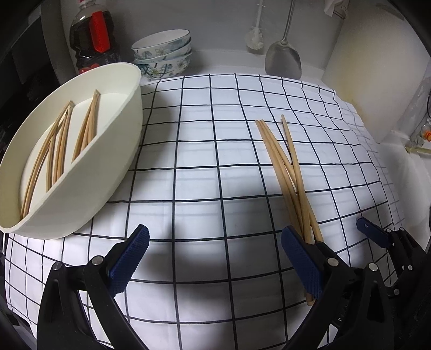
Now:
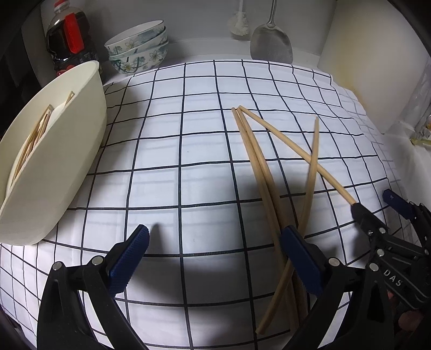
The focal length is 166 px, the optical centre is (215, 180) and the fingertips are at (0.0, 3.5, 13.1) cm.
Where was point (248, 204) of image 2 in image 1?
[274, 197]
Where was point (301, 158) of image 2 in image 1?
[310, 163]
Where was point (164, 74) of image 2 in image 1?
[191, 83]
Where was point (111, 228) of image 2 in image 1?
[158, 218]
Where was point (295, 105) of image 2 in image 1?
[305, 119]
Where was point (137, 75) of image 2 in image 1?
[164, 81]
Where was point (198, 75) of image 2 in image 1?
[222, 87]
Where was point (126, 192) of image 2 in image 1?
[171, 186]
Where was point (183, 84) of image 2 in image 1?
[210, 95]
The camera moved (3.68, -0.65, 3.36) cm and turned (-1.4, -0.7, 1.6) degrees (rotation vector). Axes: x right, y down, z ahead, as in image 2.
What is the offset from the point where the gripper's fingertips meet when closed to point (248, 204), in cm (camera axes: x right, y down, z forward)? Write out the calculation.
Same point in image 1: (274, 197)
Lens distortion: too large to triangulate
Estimated depth ≈ 13.1 cm
Right of the camera = (x - centre x) × depth / focal length = (248 - 215) × 13.1 / 166 = 2.6 cm
Down from the camera = (y - centre y) × depth / focal length = (204 - 180) × 13.1 / 166 = 1.9 cm
Offset = (right, down, depth) - fingertips = (2.6, 1.9, 13.1) - (0.0, 3.5, 13.1) = (2.6, -1.6, 0.0) cm
If I closed now, would that point be between the fingertips? maybe
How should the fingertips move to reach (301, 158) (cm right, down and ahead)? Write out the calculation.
Same point in image 1: (310, 163)
Lens distortion: too large to triangulate
Estimated depth ≈ 15.6 cm
Right of the camera ≈ 9.0 cm
Down from the camera ≈ -2.3 cm
Offset = (right, down, depth) - fingertips = (9.0, -2.3, 15.6) - (0.0, 3.5, 13.1) = (9.0, -5.8, 2.5) cm
If I closed now, would that point be between the fingertips? no
